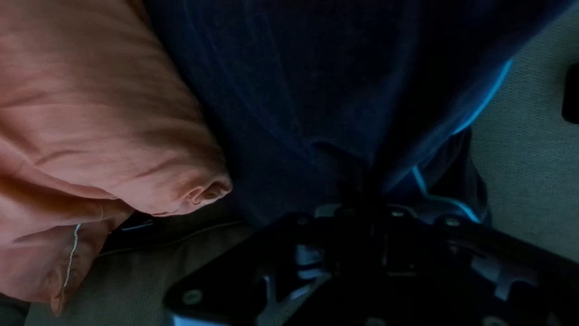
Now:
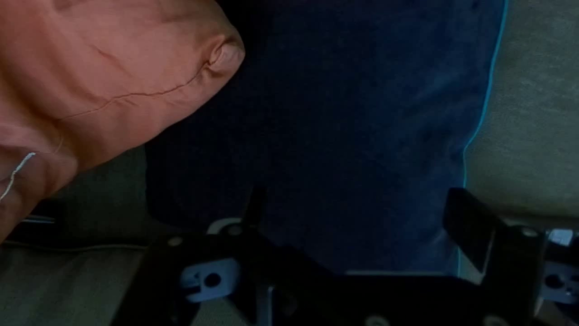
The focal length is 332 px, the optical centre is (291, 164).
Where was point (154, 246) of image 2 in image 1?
on the gripper
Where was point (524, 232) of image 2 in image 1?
on the gripper
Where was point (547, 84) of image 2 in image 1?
out of view
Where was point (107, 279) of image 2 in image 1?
[211, 257]
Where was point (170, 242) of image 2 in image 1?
on the gripper
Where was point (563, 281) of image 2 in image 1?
on the gripper
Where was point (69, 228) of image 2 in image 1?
[166, 225]
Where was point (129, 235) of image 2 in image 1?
[217, 216]
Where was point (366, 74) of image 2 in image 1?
out of view
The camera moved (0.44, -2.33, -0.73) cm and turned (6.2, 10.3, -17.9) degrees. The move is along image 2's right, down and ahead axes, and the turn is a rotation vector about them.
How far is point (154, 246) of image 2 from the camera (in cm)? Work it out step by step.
Same point in image 1: it moves with the camera, so can't triangulate
Depth by eye ≈ 10.7 cm
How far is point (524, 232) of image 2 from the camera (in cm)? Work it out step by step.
Same point in image 1: it moves with the camera, so can't triangulate
Depth by eye ≈ 11.5 cm
